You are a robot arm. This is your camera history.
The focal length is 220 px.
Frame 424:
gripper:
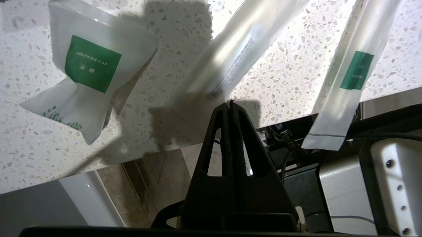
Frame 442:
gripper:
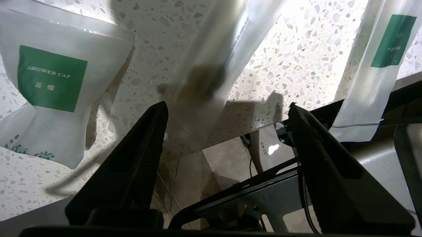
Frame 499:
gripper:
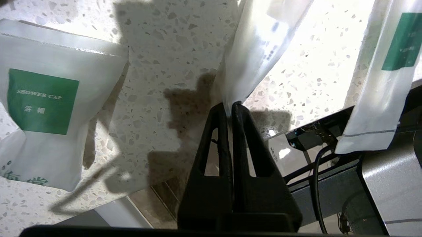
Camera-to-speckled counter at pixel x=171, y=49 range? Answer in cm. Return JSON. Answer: {"value_cm": 12.4}
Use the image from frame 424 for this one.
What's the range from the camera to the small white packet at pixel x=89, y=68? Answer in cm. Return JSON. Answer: {"value_cm": 13.0}
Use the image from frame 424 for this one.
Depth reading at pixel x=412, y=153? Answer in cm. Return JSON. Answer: {"value_cm": 25.0}
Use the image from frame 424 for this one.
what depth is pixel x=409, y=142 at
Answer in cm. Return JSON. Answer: {"value_cm": 25.1}
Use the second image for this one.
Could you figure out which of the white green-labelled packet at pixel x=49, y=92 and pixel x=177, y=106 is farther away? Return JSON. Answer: {"value": "pixel x=177, y=106"}
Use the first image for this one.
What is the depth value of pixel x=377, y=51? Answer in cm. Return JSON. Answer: {"value_cm": 16.2}
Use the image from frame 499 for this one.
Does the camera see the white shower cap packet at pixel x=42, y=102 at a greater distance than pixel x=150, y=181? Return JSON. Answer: {"value": false}
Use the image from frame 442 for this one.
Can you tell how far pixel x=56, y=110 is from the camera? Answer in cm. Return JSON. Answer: {"value_cm": 10.6}
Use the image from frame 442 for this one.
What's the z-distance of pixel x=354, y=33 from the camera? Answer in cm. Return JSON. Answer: {"value_cm": 13.5}
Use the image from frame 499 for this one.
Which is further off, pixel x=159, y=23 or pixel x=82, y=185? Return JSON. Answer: {"value": "pixel x=82, y=185"}
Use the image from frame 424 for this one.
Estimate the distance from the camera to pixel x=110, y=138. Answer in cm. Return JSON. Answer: {"value_cm": 18.6}
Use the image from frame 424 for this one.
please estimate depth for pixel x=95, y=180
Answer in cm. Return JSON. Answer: {"value_cm": 51.7}
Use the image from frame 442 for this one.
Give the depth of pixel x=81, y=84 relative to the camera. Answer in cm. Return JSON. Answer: {"value_cm": 11.1}
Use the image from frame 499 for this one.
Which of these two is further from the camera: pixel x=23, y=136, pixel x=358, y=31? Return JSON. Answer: {"value": "pixel x=358, y=31"}
